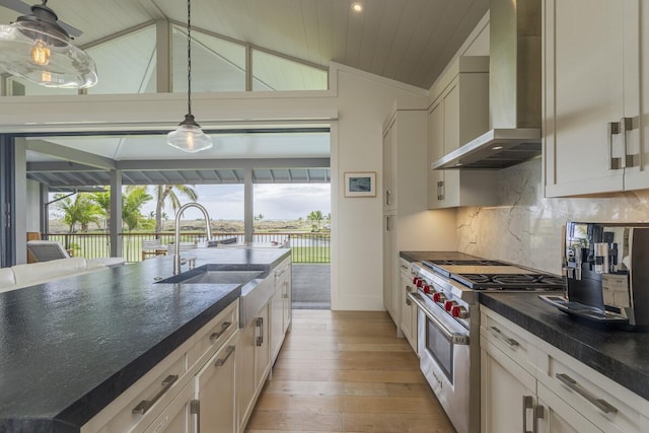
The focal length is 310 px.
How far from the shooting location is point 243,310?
1.59m

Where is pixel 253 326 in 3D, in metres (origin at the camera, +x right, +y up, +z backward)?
(-0.41, -0.63, -1.80)

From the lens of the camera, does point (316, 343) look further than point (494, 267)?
Yes

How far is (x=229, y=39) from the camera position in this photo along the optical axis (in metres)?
4.27

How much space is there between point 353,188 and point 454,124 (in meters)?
1.88

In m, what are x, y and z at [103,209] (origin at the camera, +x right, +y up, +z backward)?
(-5.90, 0.19, -8.32)

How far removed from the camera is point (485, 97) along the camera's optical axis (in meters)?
2.22

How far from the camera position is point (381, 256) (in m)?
4.07

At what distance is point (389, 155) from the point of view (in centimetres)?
347

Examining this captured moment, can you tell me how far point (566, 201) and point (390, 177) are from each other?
1.83 m

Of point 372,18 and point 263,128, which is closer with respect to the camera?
point 372,18

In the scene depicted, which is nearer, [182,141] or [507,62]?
[507,62]

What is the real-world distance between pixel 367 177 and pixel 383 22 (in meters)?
1.74

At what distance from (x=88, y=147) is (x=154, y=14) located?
3.24m

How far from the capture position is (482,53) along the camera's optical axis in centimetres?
257

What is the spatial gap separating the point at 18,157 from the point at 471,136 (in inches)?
252

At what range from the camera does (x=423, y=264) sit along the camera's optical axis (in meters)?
2.26

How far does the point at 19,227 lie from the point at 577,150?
6719 mm

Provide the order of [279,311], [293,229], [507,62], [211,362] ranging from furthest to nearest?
[293,229] > [279,311] > [507,62] > [211,362]

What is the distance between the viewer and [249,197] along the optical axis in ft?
18.5

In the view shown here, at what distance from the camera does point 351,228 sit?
4090 mm

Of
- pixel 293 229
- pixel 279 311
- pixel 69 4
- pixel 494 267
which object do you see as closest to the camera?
pixel 494 267

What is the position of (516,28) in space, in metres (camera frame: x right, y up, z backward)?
(1.03, 1.00, -1.67)
